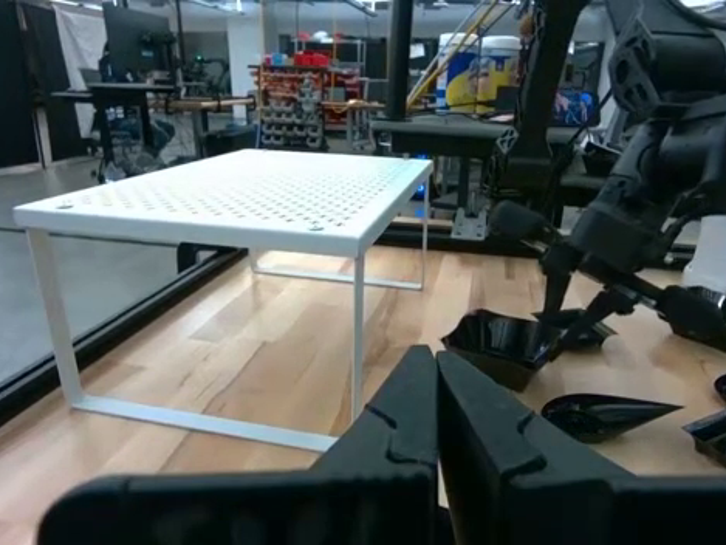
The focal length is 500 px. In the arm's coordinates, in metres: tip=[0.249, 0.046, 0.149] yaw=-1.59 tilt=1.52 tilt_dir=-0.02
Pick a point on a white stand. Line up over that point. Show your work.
White stand: pixel (237, 195)
Spot straight below the gripper: below the picture
Offset right in the picture ~ -0.127 m
Offset up in the picture ~ 0.272 m
Picture right, in the arm's axes = (cos(yaw), sin(yaw)) = (cos(-1.59), sin(-1.59)) = (-0.019, -1.000)
Picture up, in the arm's axes = (-sin(yaw), cos(yaw)) = (1.000, -0.019)
Move = offset right * picture right + offset up * picture up = -0.127 * (-0.019, -1.000) + 0.272 * (1.000, -0.019) = (0.274, 0.122) m
Target = tip + move = (0.249, 0.046) + (0.274, 0.122) = (0.523, 0.168) m
Length of the move = sqrt(0.274**2 + 0.122**2) = 0.300 m
Lined up already (within 0.02 m)? 0.300 >= 0.02, so no
